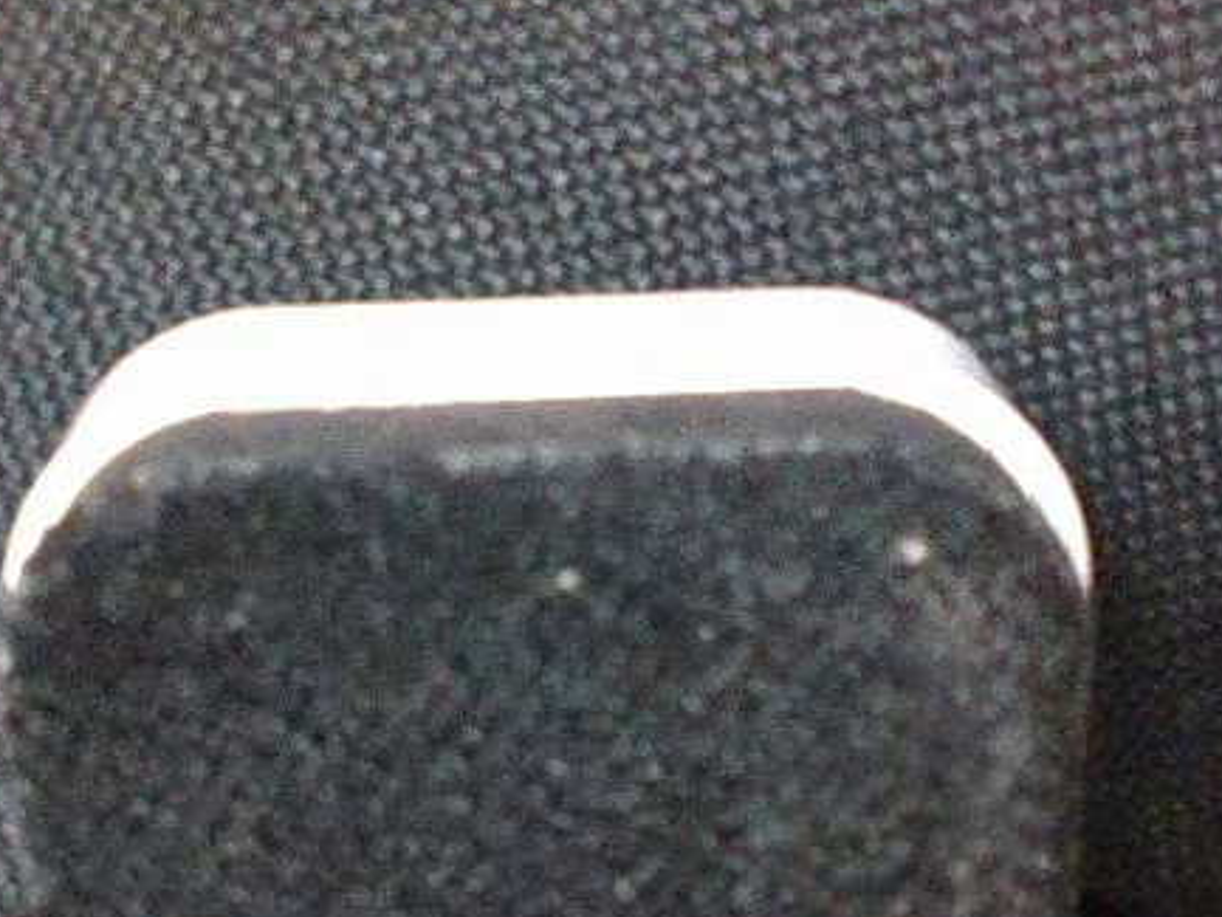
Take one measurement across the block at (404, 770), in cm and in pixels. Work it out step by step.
Actual size ≈ 5.5 cm
Edges: (18, 770), (1079, 770)
Size in pixels = 1079 - 18 = 1061 px
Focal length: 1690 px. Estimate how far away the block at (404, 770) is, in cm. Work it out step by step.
Depth = focal length · actual size / size in pixels = 1690 · 5.5 / 1061 = 8.8 cm
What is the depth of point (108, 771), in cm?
8.7
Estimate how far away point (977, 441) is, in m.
0.085
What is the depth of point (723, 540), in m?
0.082
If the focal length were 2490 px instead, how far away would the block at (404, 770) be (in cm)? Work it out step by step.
Depth = focal length · actual size / size in pixels = 2490 · 5.5 / 1061 = 12.9 cm
